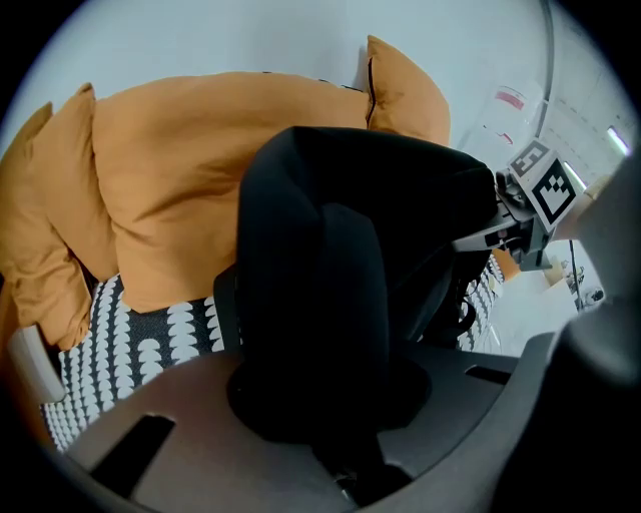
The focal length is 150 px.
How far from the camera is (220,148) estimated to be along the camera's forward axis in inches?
5.88

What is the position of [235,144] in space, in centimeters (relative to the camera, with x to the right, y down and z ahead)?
(-11.1, -14.6, 15.6)

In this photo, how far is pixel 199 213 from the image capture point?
0.17 metres

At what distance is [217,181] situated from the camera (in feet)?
0.56

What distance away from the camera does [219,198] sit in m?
0.18

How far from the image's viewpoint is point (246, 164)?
176mm

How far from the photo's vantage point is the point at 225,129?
142 mm

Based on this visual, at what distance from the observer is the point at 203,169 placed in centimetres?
15.1

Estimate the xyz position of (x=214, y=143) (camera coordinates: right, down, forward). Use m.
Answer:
(-0.136, -0.145, 0.143)

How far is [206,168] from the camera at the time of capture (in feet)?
0.50

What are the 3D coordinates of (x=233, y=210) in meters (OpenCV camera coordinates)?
(-0.122, -0.064, 0.190)

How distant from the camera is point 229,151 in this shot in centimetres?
15.6
